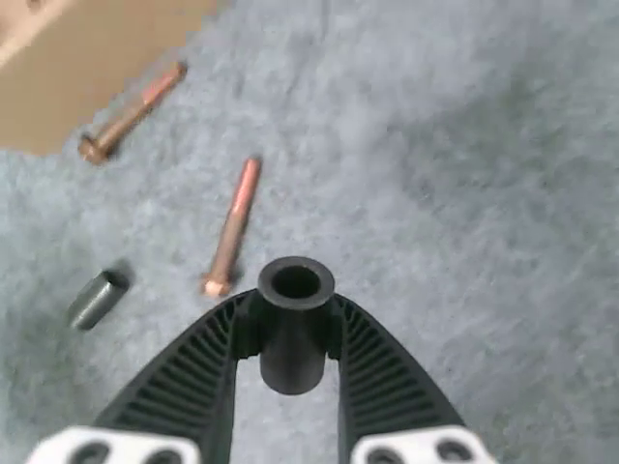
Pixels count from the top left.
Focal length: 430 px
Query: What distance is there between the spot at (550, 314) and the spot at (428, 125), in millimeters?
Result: 108 millimeters
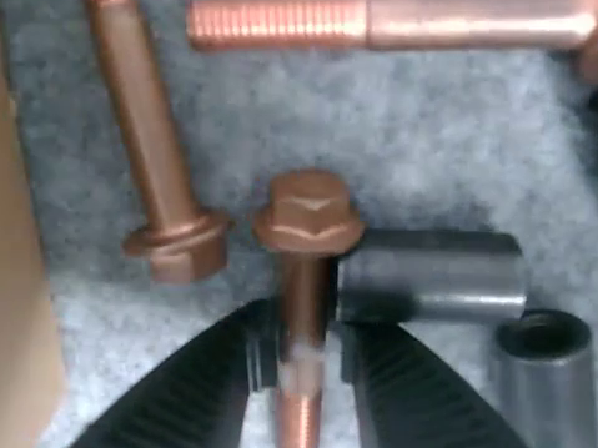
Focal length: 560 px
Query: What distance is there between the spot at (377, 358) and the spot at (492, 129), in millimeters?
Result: 48 millimeters
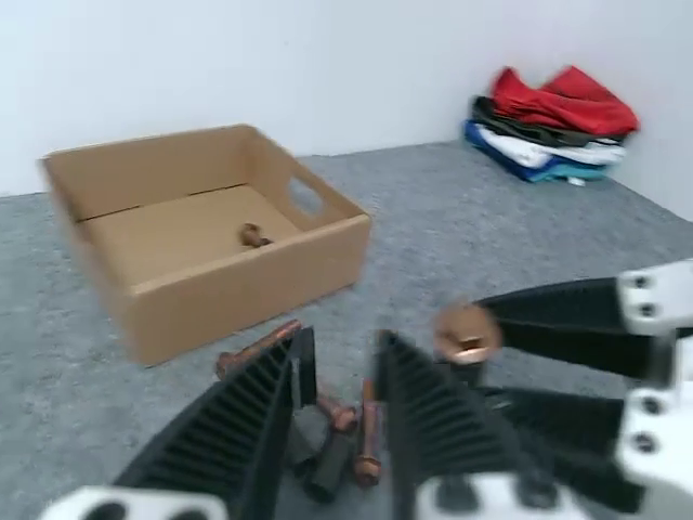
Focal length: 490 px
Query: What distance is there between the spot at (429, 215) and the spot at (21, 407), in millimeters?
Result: 399 millimeters
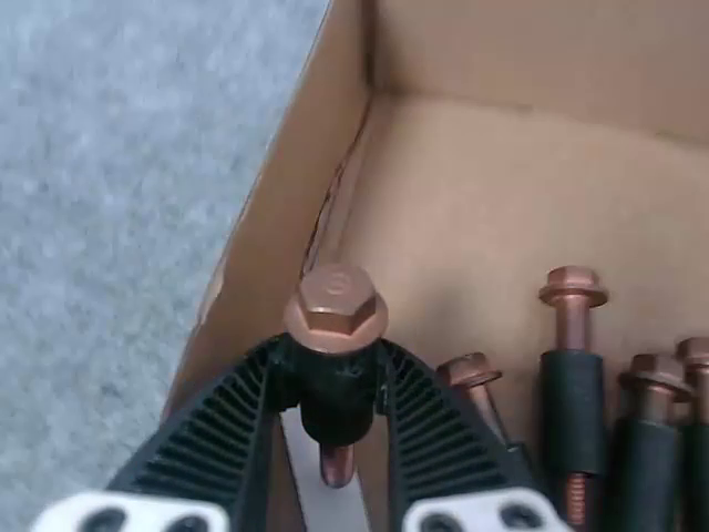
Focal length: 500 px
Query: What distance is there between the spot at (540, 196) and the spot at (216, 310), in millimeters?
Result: 138 millimeters
